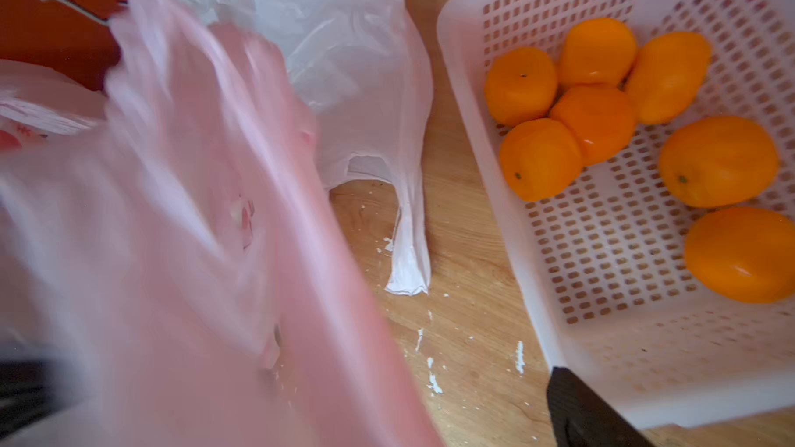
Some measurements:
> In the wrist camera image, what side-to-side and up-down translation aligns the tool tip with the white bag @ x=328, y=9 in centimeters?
10.9 centimeters to the left, then 14.1 centimeters up.
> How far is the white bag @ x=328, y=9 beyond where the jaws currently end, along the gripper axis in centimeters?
Roughly 37.9 centimeters.
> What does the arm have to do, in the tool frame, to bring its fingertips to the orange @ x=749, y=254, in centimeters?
26.7 centimeters to the right, then 4.1 centimeters down, then 13.7 centimeters forward.
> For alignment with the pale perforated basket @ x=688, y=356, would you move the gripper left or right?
Right.
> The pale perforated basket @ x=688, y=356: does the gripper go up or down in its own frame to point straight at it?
Down.
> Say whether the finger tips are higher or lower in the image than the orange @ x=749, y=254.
Lower.
